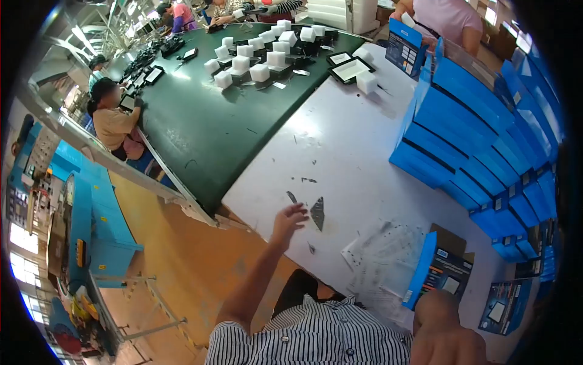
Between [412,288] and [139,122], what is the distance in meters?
1.67

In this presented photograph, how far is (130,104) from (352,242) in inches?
68.34

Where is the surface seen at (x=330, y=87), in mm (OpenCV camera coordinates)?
(187, -416, 702)

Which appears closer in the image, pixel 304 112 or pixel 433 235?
pixel 433 235

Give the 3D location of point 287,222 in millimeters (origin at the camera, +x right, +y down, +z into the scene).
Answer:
(3, 80, 410)

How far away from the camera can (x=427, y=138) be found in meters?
0.37

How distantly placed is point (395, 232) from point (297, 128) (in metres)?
0.48

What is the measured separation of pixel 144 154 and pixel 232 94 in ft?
3.24

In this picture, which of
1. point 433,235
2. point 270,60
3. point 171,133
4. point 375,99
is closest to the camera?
point 433,235

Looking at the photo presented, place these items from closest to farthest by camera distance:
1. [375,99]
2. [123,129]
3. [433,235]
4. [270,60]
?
1. [433,235]
2. [375,99]
3. [270,60]
4. [123,129]

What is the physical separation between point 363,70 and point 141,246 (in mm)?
2352

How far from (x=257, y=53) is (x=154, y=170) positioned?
4.334 feet

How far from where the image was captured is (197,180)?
67.1 centimetres

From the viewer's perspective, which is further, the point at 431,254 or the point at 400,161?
the point at 400,161

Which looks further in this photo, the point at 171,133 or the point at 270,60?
the point at 171,133

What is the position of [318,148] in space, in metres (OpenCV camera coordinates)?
(0.108, -0.128, 0.621)

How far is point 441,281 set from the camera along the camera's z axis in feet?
1.09

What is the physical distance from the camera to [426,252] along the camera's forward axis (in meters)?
0.41

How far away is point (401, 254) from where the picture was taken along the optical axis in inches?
17.15

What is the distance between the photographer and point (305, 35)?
0.74 m

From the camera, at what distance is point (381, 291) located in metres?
0.42

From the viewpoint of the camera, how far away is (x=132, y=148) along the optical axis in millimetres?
1107

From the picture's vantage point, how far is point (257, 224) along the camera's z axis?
1.850 ft
